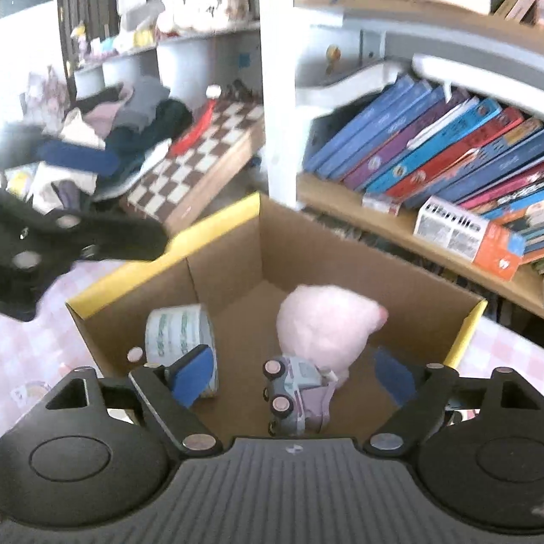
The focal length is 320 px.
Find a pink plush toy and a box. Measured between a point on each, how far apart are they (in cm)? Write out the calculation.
Pink plush toy: pixel (325, 325), depth ≈ 23.6 cm
Box: pixel (240, 260), depth ≈ 34.5 cm
Difference across the image ≈ 9.7 cm
Depth difference = 34.5 - 23.6 = 10.9 cm
Total distance = √(difference across the image² + depth difference²) = √(9.7² + 10.9²) = 14.6 cm
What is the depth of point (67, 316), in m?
0.35
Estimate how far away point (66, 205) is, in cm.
44.6
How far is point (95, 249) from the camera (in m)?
0.10
